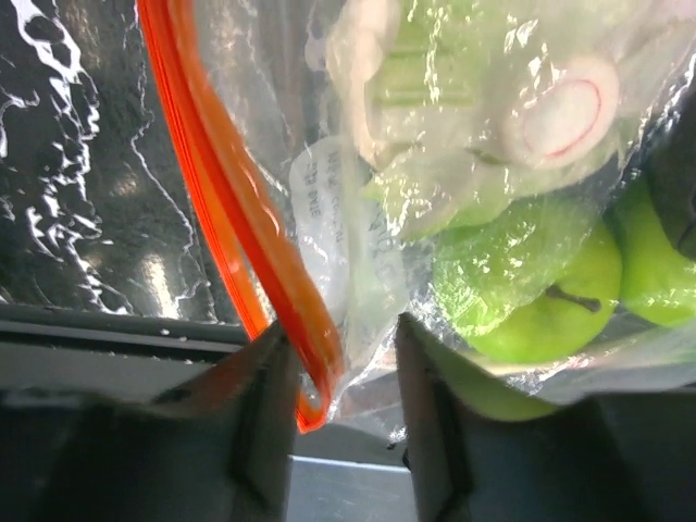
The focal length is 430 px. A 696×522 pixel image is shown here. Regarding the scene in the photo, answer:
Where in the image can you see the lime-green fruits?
[545,315]

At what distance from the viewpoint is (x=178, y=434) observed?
4.4cm

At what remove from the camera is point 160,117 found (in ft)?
0.691

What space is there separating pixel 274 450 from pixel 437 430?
1.57 inches

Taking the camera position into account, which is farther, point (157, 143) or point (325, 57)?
point (157, 143)

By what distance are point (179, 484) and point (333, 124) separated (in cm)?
18.0

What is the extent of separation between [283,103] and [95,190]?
0.126m

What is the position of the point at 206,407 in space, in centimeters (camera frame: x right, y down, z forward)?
(-2.4, 2.3, 6.9)

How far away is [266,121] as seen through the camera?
0.207 metres

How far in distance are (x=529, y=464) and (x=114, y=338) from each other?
1.161 feet

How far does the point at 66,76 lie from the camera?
203mm

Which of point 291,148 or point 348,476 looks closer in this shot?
point 291,148

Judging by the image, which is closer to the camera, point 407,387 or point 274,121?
point 407,387

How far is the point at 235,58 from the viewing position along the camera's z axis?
19.0cm

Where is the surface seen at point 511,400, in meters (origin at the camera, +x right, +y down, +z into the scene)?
(0.028, 0.024, 0.074)

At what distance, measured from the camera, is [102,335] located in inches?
13.02

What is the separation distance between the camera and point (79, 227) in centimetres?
25.9

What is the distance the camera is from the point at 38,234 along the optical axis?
265 mm
